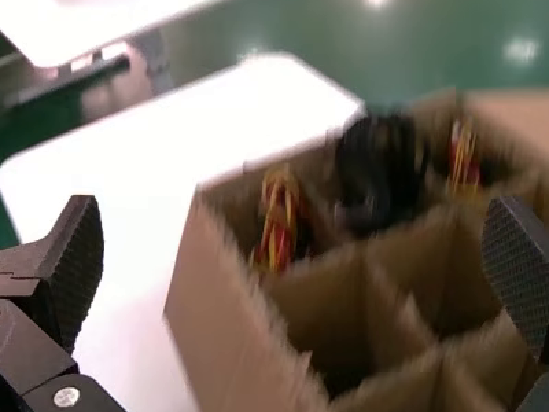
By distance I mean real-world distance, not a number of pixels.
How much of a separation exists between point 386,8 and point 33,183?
198.9 cm

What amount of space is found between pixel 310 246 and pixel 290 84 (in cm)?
66.1

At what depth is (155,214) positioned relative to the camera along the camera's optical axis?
34.03 inches

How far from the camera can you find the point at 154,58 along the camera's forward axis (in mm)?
1442

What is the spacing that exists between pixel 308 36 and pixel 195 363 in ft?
7.016

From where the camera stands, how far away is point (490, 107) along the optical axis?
21.37 inches

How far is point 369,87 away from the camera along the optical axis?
214.2 centimetres

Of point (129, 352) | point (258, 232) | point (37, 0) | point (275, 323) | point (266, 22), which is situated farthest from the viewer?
point (266, 22)

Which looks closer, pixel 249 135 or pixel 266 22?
pixel 249 135

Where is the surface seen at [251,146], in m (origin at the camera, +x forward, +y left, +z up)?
(0.968, 0.038, 0.097)

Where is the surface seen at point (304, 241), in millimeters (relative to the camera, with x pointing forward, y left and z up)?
(477, -23, -27)

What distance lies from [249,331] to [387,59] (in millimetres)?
2020

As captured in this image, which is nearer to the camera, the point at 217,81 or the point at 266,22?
the point at 217,81

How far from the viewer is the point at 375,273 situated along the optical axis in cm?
41.9

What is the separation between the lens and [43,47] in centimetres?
123.7

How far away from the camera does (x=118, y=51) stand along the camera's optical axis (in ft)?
8.225

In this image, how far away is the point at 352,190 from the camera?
0.494 metres

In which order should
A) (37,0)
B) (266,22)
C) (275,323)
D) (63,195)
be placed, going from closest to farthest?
(275,323) → (63,195) → (37,0) → (266,22)

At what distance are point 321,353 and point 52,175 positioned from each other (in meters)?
0.632

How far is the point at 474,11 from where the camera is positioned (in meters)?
2.455

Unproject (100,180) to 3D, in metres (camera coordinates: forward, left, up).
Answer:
(0.931, 0.274, 0.040)

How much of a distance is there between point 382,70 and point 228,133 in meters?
1.358
